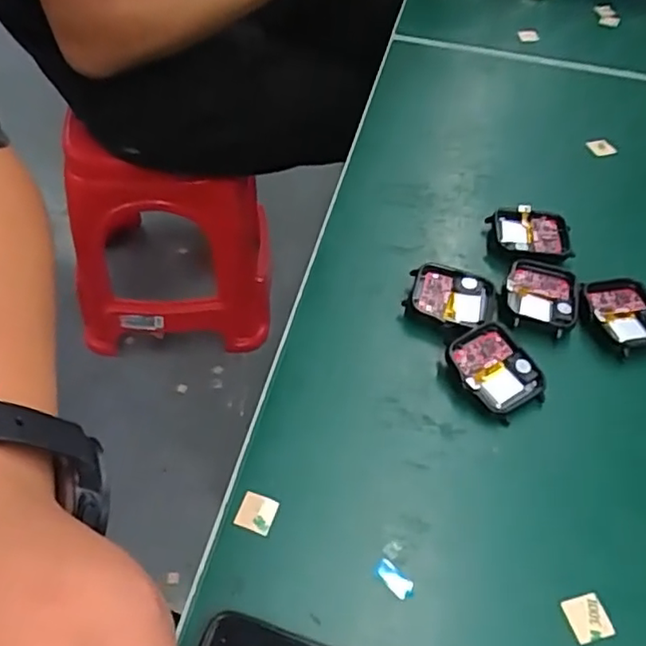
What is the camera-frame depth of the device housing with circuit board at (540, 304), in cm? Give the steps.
Opposite edges: (557, 267), (557, 339)
Real size across the line of sight: about 4.0 cm
Apparent size = 339 - 267 = 72 px
Focal length: about 620 px
Depth = focal length * real size / apparent size = 620 * 4.0 / 72 = 34.4 cm
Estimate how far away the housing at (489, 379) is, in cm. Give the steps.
Opposite edges: (467, 332), (522, 407)
Real size across the line of sight: about 4.6 cm
Apparent size = sqrt((522 - 467)^2 + (407 - 332)^2) = 93 px
Depth = focal length * real size / apparent size = 620 * 4.6 / 93 = 30.7 cm
